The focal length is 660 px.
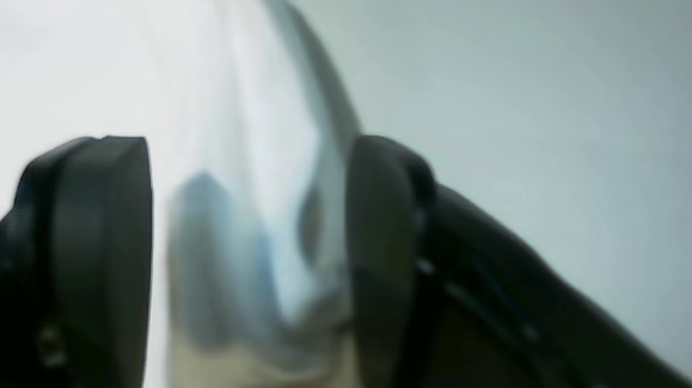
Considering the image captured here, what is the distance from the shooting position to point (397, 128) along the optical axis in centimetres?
14.7

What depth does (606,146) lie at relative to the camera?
128 mm

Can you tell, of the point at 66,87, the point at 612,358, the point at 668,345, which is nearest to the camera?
the point at 612,358

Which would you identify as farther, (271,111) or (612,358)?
(271,111)

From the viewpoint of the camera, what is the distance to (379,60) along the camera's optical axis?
0.152 metres

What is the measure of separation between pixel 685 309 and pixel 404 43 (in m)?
0.078

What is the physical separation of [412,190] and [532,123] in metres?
0.057

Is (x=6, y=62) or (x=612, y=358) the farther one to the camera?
(x=6, y=62)

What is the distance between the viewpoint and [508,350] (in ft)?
0.230

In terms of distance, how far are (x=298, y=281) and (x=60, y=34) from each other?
12.8 cm

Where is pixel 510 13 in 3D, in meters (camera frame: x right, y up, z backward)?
(0.034, 0.037, -0.141)

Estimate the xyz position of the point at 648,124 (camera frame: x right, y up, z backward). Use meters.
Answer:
(0.054, 0.012, -0.125)

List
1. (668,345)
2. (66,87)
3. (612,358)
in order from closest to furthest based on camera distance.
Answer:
(612,358) < (668,345) < (66,87)

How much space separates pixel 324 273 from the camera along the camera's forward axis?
0.439 feet

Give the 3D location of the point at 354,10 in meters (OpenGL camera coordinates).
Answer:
(0.001, 0.043, -0.158)

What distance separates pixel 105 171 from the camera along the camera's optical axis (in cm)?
8.5

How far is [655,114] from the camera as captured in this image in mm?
125

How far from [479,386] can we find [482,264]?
1.4 cm

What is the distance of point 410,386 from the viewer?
0.301 ft

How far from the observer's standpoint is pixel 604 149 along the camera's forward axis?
0.128 meters

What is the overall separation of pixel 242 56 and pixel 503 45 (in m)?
0.060

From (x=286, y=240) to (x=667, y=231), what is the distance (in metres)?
0.070
